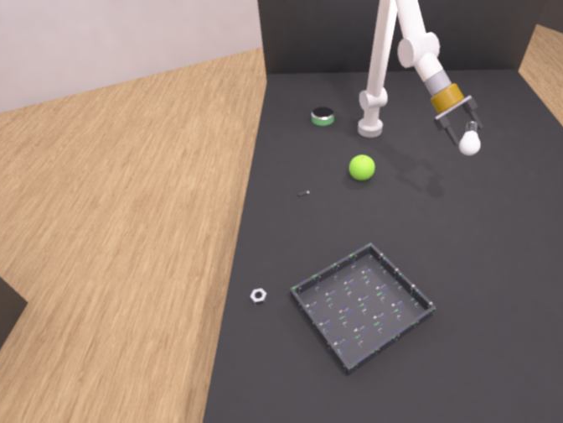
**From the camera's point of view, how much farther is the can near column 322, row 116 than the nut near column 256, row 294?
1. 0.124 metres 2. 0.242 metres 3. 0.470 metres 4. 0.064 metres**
3

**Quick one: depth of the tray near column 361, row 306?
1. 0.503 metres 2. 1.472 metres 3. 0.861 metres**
3

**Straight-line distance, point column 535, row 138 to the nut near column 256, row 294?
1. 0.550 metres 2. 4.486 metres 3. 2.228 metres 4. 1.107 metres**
4

